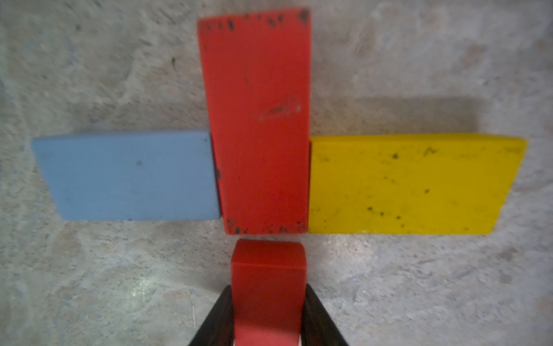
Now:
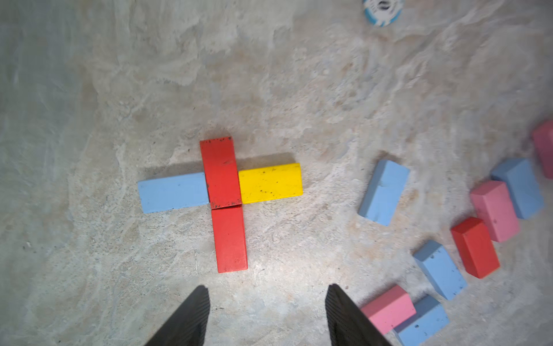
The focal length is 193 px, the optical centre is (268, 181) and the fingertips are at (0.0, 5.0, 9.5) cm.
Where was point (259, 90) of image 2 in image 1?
out of view
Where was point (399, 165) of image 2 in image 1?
out of view
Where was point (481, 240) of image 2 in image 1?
out of view
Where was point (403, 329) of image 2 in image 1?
out of view
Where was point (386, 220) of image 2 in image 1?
out of view
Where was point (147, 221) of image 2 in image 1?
[93, 225]
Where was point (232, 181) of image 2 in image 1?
[290, 171]
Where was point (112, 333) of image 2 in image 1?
out of view
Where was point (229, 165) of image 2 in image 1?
[287, 122]
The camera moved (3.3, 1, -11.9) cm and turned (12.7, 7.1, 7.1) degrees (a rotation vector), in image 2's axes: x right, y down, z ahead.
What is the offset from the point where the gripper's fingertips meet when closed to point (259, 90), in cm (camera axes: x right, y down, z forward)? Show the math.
In image 1: out of view, so can't triangulate
Depth by eye: about 18.2 cm
Right of the camera: about -0.9 cm
Down from the camera: about -8.0 cm
Offset = (right, down, depth) - fingertips = (-0.9, -8.0, 18.2) - (0.0, 5.0, 9.5) = (-0.9, -13.0, 8.7) cm
Would closing now pinch that exact spot? no
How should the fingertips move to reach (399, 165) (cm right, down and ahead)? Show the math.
In image 1: out of view, so can't triangulate
Depth by eye: about 19.1 cm
Right of the camera = (x - centre x) * depth / focal length = (399 - 268) * 19.1 / 193 = 13.0 cm
Down from the camera = (y - centre y) * depth / focal length = (165 - 181) * 19.1 / 193 = -1.6 cm
Offset = (right, down, depth) - fingertips = (13.0, -1.6, 19.1) - (0.0, 5.0, 9.5) = (13.0, -6.6, 9.6) cm
Would closing now pinch that exact spot? no
